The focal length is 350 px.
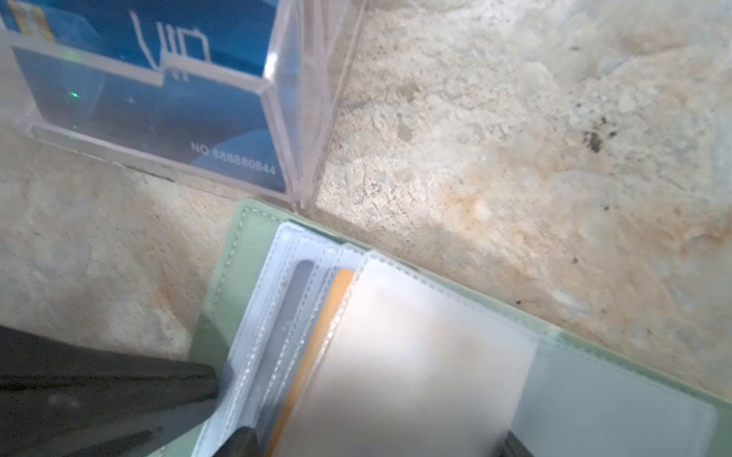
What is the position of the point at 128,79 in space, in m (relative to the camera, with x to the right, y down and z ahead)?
(-0.064, -0.037, 0.096)

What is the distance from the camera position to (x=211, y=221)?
0.117 meters

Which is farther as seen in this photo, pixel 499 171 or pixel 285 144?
pixel 499 171

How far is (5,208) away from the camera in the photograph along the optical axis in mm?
123

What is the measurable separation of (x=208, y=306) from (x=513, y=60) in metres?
0.123

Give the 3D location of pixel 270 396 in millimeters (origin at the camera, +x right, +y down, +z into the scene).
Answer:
(-28, 45, 97)

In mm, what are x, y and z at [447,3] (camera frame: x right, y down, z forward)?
(27, -70, 121)

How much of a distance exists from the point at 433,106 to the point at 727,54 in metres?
0.092

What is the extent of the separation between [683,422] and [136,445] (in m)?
0.150

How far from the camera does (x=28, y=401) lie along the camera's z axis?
0.213 feet

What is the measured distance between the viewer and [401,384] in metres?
0.090

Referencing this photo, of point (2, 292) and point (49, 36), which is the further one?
point (2, 292)

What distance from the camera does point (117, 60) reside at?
9.6cm

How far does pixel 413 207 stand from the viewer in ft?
0.369

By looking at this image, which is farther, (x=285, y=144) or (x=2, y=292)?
(x=2, y=292)

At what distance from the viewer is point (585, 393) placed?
0.317 feet

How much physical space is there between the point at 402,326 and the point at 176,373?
0.062 m

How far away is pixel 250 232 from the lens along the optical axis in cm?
10.7

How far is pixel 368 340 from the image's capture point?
0.091 metres

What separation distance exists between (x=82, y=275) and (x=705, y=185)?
204 millimetres
